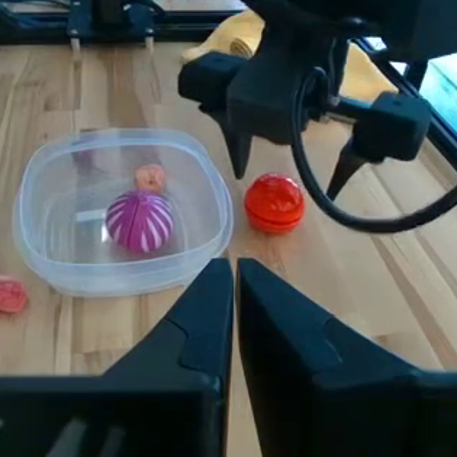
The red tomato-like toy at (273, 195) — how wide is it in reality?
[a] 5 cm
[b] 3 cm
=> a
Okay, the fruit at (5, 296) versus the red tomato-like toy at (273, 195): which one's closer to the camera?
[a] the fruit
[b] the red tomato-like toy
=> a
